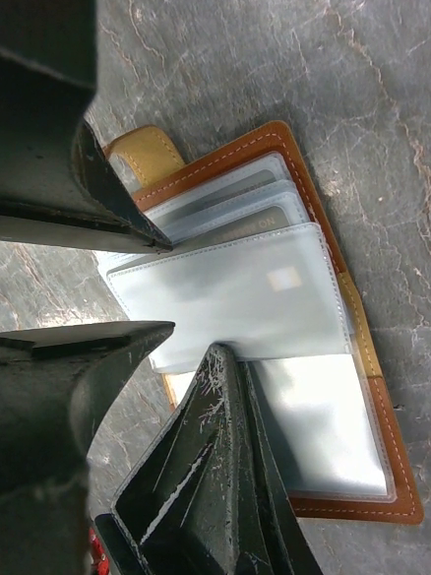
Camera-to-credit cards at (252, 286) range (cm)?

14.6 cm.

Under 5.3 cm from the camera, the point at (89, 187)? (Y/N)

N.

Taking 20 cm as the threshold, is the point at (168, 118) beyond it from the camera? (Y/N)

N.

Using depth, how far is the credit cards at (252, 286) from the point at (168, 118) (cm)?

6.8 cm.

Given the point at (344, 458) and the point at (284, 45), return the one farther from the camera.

The point at (344, 458).

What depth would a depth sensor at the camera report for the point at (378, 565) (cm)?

22.2 cm.

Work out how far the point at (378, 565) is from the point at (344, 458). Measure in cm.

12.6 cm.

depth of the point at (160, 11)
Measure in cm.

12.4 cm.

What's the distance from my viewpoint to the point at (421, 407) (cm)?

16.0 cm.

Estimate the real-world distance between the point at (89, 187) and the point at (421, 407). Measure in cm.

15.6 cm.

